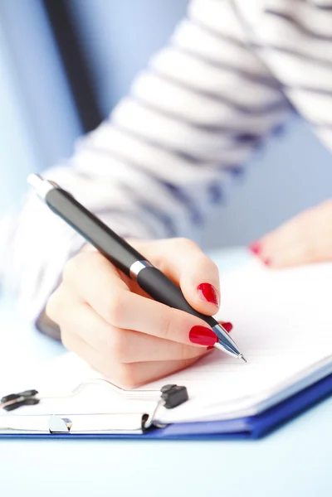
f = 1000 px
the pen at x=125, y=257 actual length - 13.0 cm
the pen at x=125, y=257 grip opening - 1.1 cm
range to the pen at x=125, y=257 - 45.2 cm
